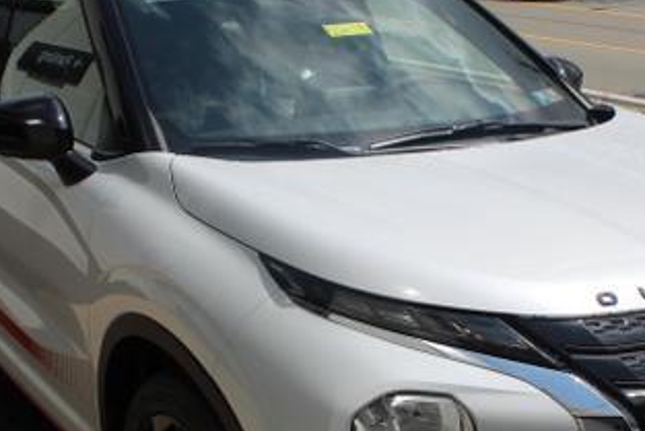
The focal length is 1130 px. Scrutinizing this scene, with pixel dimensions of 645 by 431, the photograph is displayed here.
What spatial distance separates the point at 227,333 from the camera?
94.4 inches

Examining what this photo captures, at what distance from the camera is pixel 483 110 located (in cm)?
349

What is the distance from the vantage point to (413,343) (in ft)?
7.24

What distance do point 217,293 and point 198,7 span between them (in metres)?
1.26

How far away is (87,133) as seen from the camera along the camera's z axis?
10.6 ft

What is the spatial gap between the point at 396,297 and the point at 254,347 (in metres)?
0.31

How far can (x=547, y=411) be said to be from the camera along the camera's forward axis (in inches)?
83.7

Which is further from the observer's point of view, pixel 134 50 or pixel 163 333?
pixel 134 50

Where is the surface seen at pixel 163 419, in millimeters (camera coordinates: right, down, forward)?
(-386, 497, 2745)

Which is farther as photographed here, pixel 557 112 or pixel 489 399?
pixel 557 112

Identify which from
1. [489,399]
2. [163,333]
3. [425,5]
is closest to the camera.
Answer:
[489,399]

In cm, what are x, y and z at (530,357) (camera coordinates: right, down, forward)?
(40, 28, 218)

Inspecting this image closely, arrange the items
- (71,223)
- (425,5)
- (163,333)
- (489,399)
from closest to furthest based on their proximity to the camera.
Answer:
(489,399) → (163,333) → (71,223) → (425,5)

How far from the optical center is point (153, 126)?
3022mm

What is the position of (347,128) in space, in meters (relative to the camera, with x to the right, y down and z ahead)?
(0.07, -0.24, 3.20)

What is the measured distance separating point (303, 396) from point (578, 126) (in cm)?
165

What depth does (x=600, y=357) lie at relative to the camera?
86.1 inches

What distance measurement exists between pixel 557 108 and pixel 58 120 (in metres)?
1.57

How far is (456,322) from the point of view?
2224 millimetres

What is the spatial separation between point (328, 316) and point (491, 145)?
109 cm

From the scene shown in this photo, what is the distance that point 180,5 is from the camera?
3.44 metres

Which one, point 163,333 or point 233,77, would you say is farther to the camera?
point 233,77

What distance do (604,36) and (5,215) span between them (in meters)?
14.4
